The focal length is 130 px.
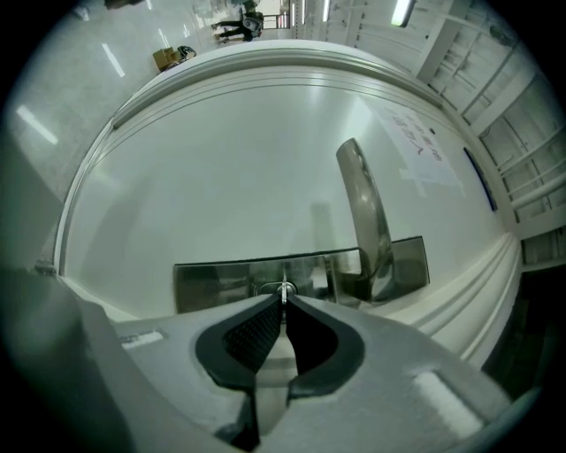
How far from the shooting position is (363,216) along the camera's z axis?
8.8 cm

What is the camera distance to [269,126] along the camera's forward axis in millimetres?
197

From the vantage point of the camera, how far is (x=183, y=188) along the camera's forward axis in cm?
16.2

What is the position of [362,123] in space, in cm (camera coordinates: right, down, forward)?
(15.6, -20.1, 20.4)

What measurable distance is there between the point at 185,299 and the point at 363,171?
0.209 m

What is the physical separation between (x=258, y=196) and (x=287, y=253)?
0.242 feet

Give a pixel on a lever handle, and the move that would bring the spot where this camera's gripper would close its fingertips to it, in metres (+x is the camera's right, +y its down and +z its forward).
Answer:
(363, 212), offset (0.065, -0.062, -0.018)

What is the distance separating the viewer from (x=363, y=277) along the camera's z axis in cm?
8.3

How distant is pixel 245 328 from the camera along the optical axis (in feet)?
0.199

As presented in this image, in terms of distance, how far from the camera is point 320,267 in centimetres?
12.4

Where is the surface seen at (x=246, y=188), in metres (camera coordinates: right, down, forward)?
(-0.046, -0.046, 0.159)

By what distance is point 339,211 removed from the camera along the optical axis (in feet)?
0.487

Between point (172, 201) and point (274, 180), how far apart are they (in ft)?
0.481

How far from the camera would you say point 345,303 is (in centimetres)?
12.3

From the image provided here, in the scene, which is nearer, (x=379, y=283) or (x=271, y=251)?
(x=379, y=283)

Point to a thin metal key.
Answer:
[285,291]

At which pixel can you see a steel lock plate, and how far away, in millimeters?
(221, 281), 121 millimeters

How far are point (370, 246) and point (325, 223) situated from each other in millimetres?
66

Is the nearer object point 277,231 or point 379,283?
point 379,283

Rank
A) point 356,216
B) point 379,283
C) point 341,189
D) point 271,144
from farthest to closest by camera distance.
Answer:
point 271,144 > point 341,189 > point 356,216 > point 379,283
